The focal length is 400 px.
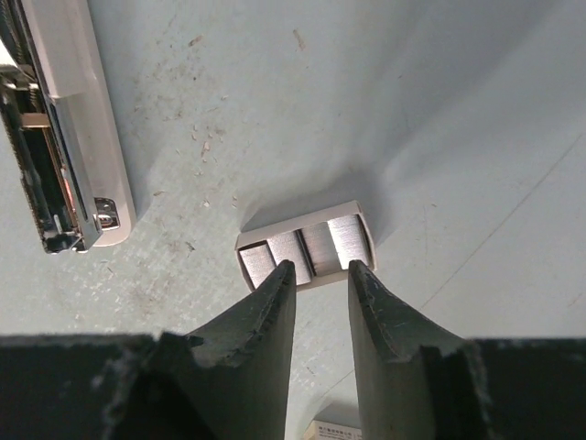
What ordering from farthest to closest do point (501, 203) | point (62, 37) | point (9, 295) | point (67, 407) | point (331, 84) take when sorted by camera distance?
1. point (9, 295)
2. point (501, 203)
3. point (331, 84)
4. point (62, 37)
5. point (67, 407)

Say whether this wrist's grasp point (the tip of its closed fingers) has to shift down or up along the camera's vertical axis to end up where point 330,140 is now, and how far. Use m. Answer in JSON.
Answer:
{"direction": "up", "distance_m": 0.050}

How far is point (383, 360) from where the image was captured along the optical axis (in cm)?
6.0

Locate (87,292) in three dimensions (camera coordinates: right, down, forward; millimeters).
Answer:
(-97, 34, 192)

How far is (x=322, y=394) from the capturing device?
0.224 meters

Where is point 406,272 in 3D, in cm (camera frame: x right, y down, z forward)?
(5.5, 2.5, 18.7)

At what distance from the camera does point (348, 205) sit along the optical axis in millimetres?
168

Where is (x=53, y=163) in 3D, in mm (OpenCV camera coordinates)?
(-81, -19, 139)

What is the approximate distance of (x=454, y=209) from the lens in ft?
0.564

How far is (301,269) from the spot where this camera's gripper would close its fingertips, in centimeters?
2.3

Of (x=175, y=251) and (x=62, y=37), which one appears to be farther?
(x=175, y=251)

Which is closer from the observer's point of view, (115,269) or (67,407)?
(67,407)

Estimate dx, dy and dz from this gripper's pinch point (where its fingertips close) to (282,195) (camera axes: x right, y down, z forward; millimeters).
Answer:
(-15, -28, 21)

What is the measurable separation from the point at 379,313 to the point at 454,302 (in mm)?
125

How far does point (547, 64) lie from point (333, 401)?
199 mm

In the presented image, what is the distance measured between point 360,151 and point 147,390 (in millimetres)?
138

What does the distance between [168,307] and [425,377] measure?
0.173 meters

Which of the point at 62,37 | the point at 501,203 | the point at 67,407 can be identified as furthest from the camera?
the point at 501,203

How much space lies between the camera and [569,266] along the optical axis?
18.5 centimetres

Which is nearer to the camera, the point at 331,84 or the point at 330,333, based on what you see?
the point at 331,84

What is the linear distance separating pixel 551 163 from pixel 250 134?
12.9 centimetres

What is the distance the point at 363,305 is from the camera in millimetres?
95

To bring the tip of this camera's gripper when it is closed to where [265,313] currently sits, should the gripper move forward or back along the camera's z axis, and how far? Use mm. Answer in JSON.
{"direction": "back", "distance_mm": 57}

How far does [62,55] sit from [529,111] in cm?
17.0

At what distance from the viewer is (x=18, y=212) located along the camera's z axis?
174 millimetres

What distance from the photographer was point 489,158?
161mm

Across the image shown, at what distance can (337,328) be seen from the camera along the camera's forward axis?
0.665 feet
